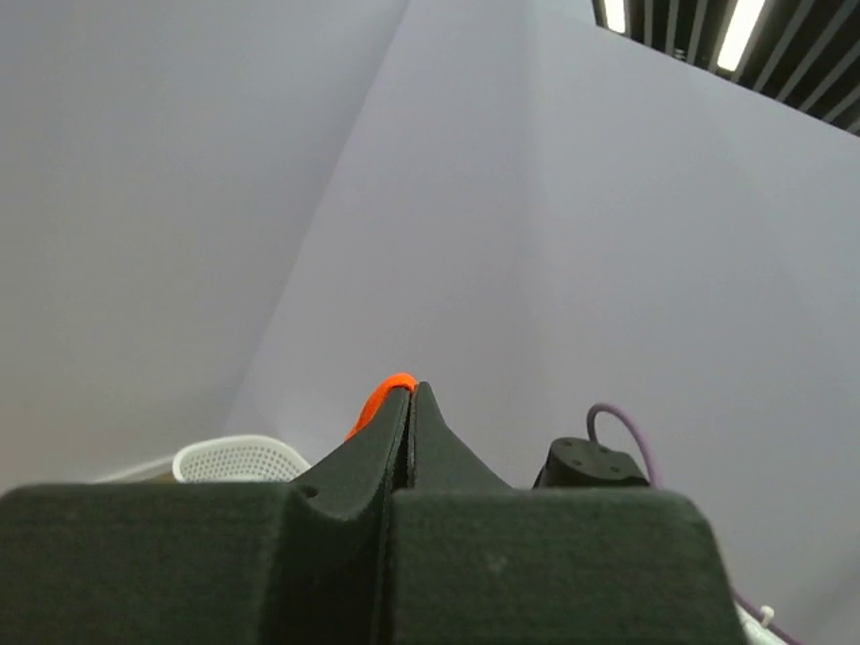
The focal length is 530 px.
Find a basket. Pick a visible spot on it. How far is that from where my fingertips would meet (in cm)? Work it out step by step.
Where the fingertips would meet: pixel (413, 387), depth ≈ 14.9 cm
Basket: pixel (246, 457), depth ≈ 95.7 cm
Forward = object depth - fingertip depth = 95.7 - 14.9 = 80.8 cm
Right of the fingertips ≈ -33.7 cm
Down from the fingertips ≈ 21.7 cm
Total distance = √(forward² + right² + down²) = √(80.8² + (-33.7)² + 21.7²) = 90.2 cm
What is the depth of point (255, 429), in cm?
101.1
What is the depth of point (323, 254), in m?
0.923
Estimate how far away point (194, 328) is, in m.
0.827
